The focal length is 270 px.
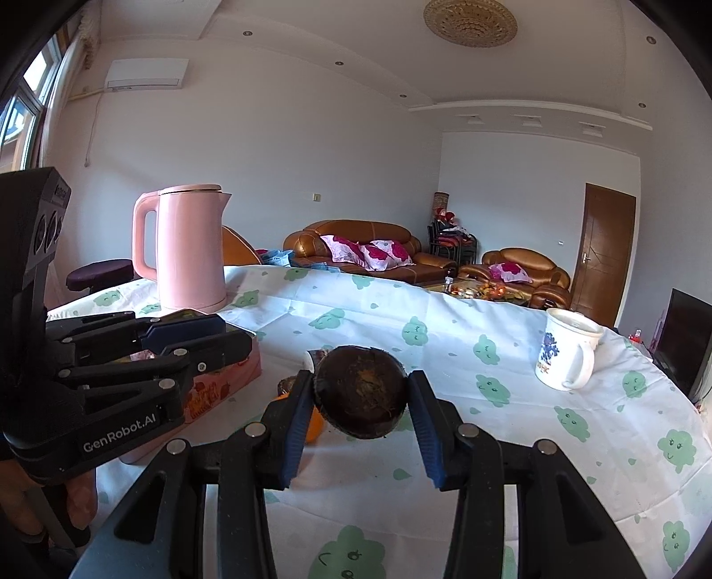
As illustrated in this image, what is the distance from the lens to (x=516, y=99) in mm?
2361

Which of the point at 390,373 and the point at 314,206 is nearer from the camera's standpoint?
the point at 390,373

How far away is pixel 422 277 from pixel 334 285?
8.594 feet

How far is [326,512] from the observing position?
0.146 metres

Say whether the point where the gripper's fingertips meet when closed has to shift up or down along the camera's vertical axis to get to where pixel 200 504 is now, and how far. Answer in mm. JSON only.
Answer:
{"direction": "down", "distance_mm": 21}

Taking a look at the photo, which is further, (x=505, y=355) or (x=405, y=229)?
(x=405, y=229)

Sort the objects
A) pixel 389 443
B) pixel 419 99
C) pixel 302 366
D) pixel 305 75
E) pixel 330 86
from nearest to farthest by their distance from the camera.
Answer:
pixel 389 443
pixel 302 366
pixel 305 75
pixel 330 86
pixel 419 99

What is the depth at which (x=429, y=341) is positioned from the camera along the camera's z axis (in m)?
0.425

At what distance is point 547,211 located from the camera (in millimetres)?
3202

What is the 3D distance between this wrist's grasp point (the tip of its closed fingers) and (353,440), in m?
0.119

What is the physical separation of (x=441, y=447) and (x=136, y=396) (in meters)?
0.104

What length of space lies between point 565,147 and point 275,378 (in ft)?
15.561

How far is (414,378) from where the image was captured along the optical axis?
0.360ft

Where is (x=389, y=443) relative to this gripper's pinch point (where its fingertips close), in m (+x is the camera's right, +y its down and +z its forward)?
(0.025, 0.083, 0.088)

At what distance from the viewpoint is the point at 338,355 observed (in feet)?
0.390

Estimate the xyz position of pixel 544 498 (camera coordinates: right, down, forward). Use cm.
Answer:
(4.6, 4.8, 4.3)

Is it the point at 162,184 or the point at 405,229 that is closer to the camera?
the point at 162,184

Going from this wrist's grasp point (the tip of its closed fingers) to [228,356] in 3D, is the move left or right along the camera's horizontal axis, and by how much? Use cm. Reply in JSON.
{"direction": "left", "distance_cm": 7.2}

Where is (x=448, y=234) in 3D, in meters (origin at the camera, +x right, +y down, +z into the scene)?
(1.382, -1.110, 3.971)

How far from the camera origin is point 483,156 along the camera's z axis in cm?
372.2

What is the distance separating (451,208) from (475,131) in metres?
1.525

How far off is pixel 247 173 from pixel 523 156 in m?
3.947

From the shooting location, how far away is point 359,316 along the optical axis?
0.469 meters

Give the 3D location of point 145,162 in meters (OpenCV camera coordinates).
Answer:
(-1.839, -1.243, 1.558)

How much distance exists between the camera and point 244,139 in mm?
2138

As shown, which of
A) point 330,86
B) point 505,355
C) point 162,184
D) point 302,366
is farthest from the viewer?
point 330,86

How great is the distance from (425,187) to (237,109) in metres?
3.219
